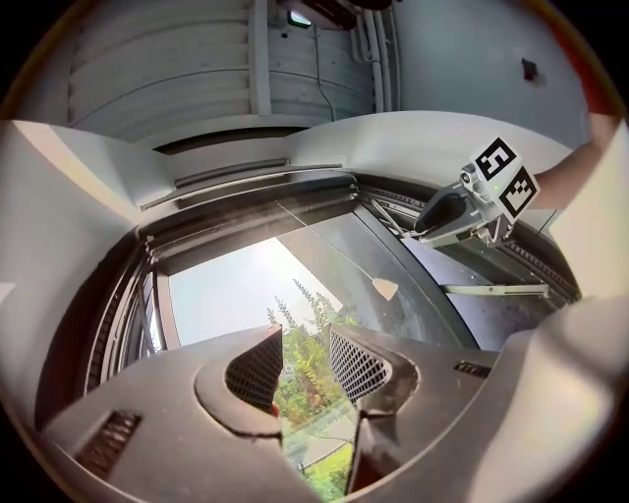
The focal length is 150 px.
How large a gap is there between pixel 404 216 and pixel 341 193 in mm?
222

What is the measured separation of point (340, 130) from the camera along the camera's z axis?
0.520 m

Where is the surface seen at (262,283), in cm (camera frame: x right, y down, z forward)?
(-11.6, 7.4, 33.2)

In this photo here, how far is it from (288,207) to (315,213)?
102mm

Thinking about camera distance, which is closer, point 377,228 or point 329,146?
point 377,228

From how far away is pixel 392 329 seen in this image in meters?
0.327

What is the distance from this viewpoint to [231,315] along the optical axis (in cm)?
27.3

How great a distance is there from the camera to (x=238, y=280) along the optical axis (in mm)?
321

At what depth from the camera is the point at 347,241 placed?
466mm

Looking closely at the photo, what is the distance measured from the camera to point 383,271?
42.7 centimetres

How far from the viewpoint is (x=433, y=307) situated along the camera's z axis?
37.8 cm

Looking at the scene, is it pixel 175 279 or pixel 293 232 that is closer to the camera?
pixel 175 279

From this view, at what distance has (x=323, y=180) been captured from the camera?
18.22 inches

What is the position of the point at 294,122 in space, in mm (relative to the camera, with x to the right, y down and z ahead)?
(-144, -1014, 938)

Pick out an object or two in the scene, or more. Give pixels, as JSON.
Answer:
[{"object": "thin pull cord", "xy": [337, 251]}]

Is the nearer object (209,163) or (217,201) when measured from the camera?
(217,201)

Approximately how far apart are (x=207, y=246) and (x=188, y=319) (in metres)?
0.175

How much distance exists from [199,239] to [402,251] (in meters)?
0.575
